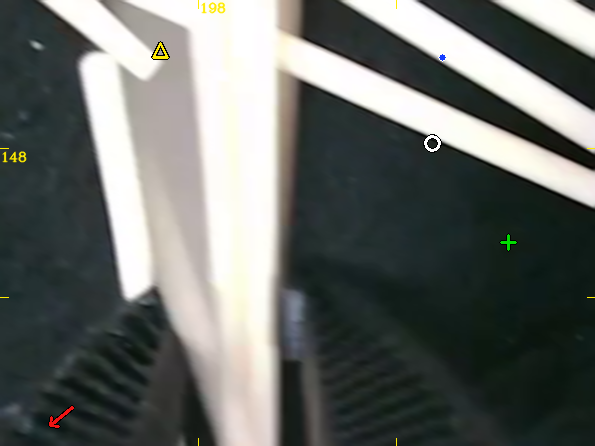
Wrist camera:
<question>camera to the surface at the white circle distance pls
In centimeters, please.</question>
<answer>Approx. 11.5cm</answer>
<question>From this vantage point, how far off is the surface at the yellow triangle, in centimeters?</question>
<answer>Approx. 10.4cm</answer>
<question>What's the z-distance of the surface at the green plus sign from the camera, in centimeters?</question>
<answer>Approx. 12.4cm</answer>
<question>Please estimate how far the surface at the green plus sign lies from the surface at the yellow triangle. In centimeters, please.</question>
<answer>Approx. 6.9cm</answer>
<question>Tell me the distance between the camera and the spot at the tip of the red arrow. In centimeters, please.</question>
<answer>Approx. 8.9cm</answer>
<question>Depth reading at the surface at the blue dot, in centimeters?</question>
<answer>Approx. 11.0cm</answer>
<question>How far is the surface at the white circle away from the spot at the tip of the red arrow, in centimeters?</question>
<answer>Approx. 7.3cm</answer>
